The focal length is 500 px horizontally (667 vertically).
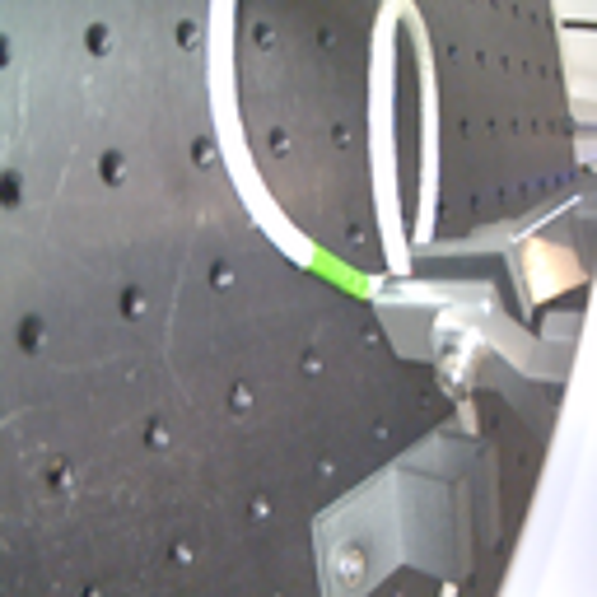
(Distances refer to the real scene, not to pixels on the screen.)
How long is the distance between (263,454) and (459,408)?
3.42 inches

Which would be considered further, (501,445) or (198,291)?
(501,445)

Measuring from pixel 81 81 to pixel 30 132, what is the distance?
1.6 centimetres

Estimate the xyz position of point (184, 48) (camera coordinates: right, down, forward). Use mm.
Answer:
(-31, -52, 127)

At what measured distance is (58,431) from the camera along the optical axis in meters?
0.10

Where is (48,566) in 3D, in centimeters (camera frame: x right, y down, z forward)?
(-5.7, 4.5, 9.9)

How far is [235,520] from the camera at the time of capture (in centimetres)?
12.9

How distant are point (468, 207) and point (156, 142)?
0.13 m

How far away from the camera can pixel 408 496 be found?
0.519ft

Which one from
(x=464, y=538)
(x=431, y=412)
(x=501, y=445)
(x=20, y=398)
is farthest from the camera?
(x=501, y=445)

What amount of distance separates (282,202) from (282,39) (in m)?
0.04

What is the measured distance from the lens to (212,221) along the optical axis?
0.13m

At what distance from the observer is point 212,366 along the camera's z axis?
126mm

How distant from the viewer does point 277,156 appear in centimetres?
14.1

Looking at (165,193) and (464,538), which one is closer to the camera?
(165,193)

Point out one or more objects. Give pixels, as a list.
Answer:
- cable [268, 221]

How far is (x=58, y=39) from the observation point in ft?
0.34

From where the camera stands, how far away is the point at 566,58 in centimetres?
37.7
